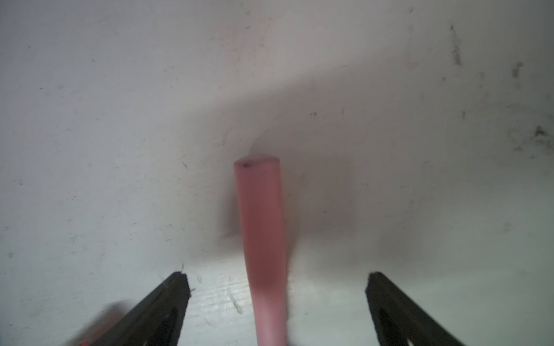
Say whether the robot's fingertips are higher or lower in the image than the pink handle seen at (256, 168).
lower
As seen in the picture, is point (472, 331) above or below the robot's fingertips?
below
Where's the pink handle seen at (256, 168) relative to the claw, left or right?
left
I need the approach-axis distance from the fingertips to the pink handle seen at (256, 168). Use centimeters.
2.4 cm
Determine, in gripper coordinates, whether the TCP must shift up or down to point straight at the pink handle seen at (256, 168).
up
